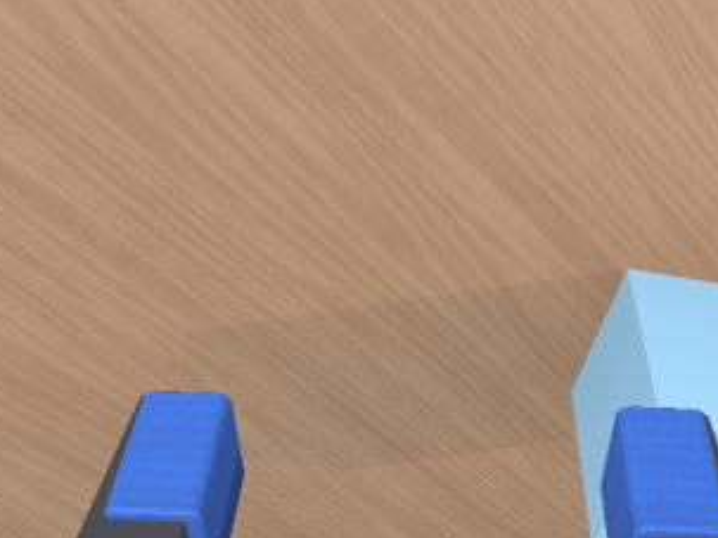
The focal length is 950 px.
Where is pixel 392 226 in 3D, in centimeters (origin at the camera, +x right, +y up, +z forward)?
(0.7, 0.9, 19.6)

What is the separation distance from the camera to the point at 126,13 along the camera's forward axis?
16.7 cm

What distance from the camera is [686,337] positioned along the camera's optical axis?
0.614 feet

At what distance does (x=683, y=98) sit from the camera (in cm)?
17.0

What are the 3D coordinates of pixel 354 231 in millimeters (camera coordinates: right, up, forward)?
(-1, 8, 198)

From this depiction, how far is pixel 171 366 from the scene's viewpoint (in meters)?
0.23

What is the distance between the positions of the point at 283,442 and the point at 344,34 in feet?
0.39

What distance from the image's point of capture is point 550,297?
0.680ft

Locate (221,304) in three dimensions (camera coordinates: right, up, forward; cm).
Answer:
(-3.0, -0.8, 21.5)

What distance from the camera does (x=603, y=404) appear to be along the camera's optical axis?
20.4 cm

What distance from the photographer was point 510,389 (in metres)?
0.23

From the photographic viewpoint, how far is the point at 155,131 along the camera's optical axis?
18.4cm

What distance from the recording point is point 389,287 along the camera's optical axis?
208mm
